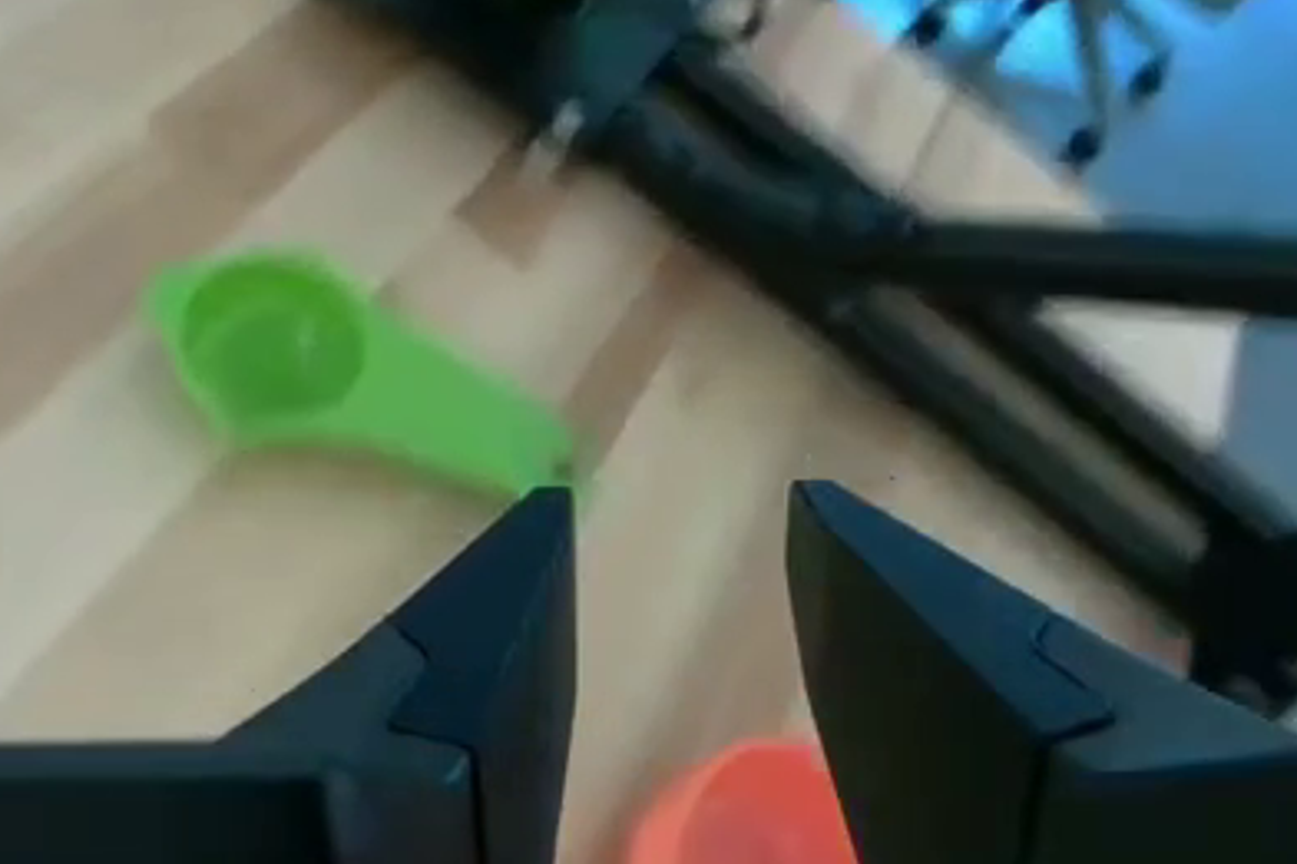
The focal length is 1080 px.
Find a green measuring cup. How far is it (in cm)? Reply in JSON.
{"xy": [302, 365], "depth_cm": 29.5}
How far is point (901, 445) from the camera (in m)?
0.39
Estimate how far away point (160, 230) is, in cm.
31.3
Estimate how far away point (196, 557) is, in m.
0.27
